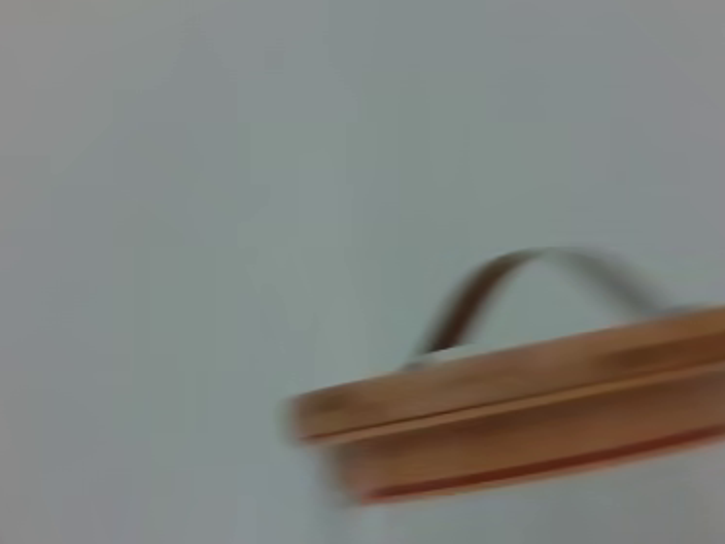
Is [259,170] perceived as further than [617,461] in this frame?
Yes

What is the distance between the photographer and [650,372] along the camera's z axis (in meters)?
0.277

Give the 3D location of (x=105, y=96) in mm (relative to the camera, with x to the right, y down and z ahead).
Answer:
(-88, -60, 412)

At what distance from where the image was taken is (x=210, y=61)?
1.343ft

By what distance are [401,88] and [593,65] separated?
6.4cm

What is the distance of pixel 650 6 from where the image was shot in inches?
15.49

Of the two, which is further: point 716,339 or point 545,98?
point 545,98

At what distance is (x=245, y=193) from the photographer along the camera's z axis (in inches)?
15.73

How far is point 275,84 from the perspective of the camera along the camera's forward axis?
405 mm

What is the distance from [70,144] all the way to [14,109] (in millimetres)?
24

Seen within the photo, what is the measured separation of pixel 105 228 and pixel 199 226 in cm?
3.3

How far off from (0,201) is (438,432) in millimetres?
200

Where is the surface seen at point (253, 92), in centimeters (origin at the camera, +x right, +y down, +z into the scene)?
(-3.7, -6.1, 40.5)

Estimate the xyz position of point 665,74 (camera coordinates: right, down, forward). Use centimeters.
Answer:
(9.9, -6.4, 38.8)

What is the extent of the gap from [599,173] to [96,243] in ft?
0.561

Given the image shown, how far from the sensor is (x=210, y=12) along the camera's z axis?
417 millimetres

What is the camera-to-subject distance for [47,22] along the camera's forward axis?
419mm

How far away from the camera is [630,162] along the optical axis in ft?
1.269

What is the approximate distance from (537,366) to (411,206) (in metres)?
0.125

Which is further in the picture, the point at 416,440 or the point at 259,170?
the point at 259,170

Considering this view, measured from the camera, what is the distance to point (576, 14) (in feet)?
1.299
